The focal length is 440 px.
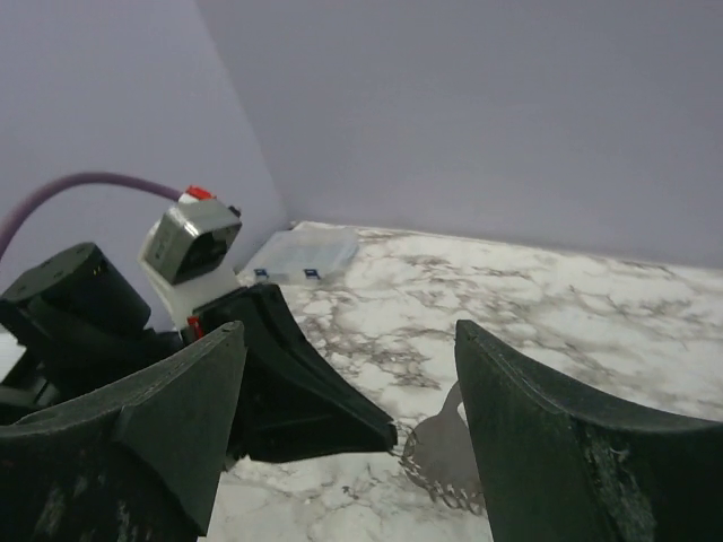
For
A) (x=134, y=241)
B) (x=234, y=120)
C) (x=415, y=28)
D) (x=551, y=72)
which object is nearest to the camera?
(x=551, y=72)

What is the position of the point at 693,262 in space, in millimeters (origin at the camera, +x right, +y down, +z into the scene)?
(473, -17, 630)

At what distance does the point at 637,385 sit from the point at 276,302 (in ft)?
1.466

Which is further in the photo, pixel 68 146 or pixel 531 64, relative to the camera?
pixel 68 146

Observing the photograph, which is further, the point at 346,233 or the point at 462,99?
the point at 346,233

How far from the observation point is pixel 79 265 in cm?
25.7

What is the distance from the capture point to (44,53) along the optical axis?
2.234ft

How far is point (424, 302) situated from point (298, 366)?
1.578ft

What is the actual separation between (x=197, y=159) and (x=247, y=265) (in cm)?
24.5

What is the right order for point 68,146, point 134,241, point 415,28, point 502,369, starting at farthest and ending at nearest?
point 134,241
point 68,146
point 415,28
point 502,369

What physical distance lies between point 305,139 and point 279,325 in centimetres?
73.9

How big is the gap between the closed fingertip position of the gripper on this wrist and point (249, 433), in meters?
0.147

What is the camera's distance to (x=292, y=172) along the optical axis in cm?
102.8

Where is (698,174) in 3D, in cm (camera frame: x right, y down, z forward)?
(42.9, -12.8, 56.2)

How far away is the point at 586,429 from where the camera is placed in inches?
2.37

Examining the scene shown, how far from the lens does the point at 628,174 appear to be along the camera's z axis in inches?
24.06

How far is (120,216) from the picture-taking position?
807 mm

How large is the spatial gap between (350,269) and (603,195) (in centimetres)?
44.7

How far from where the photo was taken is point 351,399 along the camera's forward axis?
263 mm

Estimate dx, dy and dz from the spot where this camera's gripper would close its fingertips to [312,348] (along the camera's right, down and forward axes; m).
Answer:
(-0.028, 0.028, 0.133)

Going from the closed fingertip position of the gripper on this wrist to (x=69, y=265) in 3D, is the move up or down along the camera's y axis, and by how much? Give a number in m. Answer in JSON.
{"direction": "up", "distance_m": 0.024}

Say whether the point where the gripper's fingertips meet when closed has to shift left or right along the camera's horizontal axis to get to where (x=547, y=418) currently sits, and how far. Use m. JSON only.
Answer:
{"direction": "right", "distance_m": 0.036}

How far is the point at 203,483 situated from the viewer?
11.1 cm

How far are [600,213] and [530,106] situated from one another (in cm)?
19.6

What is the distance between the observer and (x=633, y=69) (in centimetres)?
53.3

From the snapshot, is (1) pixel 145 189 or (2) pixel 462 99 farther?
(1) pixel 145 189

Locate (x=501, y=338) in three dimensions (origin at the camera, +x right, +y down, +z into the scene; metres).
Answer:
(0.190, 0.089, 0.618)
